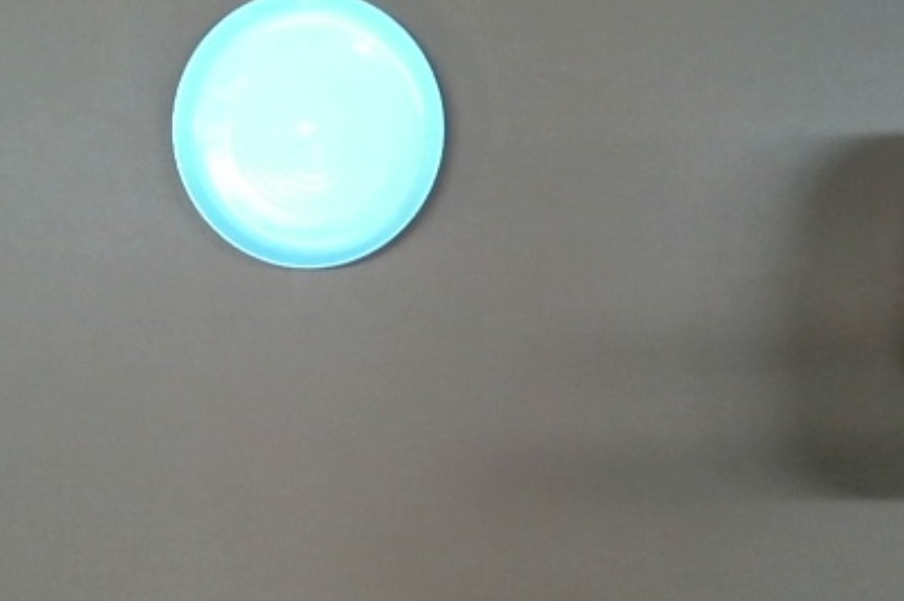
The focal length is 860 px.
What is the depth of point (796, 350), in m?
0.60
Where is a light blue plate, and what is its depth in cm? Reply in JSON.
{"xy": [308, 109], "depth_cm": 58.9}
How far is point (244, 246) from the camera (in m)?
0.59
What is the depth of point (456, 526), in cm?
63.1
